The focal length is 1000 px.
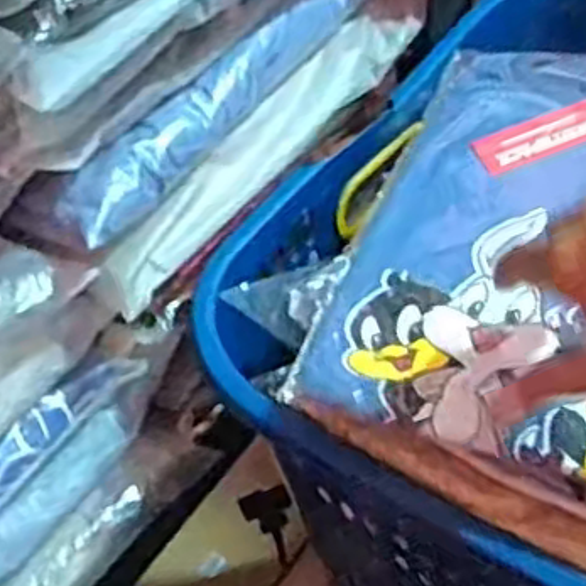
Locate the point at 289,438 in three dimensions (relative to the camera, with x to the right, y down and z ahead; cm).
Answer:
(-0.2, 7.2, 49.1)

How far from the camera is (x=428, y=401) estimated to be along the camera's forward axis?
44.7 centimetres

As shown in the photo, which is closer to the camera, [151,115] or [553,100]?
[151,115]

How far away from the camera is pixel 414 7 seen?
644mm

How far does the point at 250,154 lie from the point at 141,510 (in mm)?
205

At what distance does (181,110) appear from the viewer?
20.43 inches

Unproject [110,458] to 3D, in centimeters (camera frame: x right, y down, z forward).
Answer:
(-10.1, 9.2, 55.3)

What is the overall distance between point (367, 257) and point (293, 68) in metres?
0.136

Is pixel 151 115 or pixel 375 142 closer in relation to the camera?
pixel 151 115

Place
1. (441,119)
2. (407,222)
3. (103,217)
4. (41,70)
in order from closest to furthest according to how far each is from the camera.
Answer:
(41,70) < (103,217) < (407,222) < (441,119)

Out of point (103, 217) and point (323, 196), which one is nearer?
point (103, 217)

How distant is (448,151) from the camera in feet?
1.863

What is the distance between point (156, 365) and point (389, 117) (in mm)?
205

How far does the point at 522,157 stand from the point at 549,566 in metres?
0.225

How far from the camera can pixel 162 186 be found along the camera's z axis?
0.506 m

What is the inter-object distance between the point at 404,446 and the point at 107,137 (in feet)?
0.663

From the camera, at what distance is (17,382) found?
0.500 meters

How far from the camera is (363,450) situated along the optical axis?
47.7 centimetres

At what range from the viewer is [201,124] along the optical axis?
52.0cm

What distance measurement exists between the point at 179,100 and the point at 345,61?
0.448 ft

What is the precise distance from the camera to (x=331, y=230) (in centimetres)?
62.3

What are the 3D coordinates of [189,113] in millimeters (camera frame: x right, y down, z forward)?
(-52, -90, 520)

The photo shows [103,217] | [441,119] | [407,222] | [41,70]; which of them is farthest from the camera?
[441,119]
